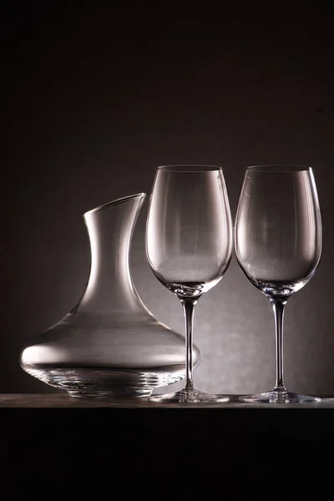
I'm curious how wide the glass decanter is. In m, please. Round it. Number only. 0.2
Let me know the length of the transparent glassware located at (278, 247). In m, please. Round it. Number only. 0.2
hmm, the wine glass located at (189, 245) or the wine glass foot located at (279, 397), which one is actually larger wine glass
Tell me the distance from the camera to the glass decanter. In m, please. Round it. Number only. 1.3
